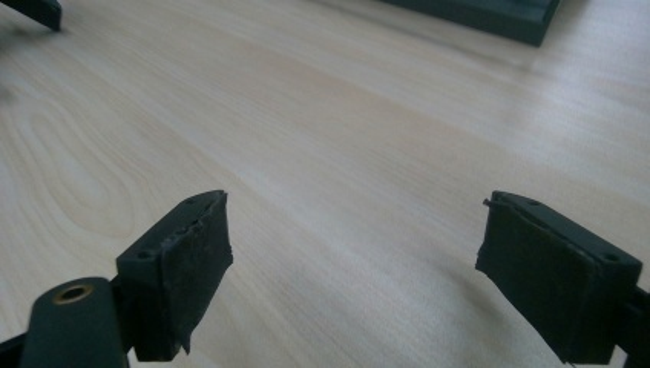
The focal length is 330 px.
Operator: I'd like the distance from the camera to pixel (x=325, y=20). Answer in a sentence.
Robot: From the viewpoint of this photo, pixel (x=325, y=20) is 0.228 meters away.
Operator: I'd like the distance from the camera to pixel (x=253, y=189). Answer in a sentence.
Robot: From the viewpoint of this photo, pixel (x=253, y=189) is 0.149 meters away.
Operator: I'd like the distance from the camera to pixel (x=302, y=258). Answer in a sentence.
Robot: From the viewpoint of this photo, pixel (x=302, y=258) is 0.127 meters away.
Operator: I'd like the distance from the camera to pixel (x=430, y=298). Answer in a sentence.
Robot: From the viewpoint of this photo, pixel (x=430, y=298) is 0.113 meters away.
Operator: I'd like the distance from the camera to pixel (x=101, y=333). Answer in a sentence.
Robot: From the viewpoint of this photo, pixel (x=101, y=333) is 0.049 meters away.
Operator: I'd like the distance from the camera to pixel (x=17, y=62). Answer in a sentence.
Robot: From the viewpoint of this photo, pixel (x=17, y=62) is 0.243 meters away.
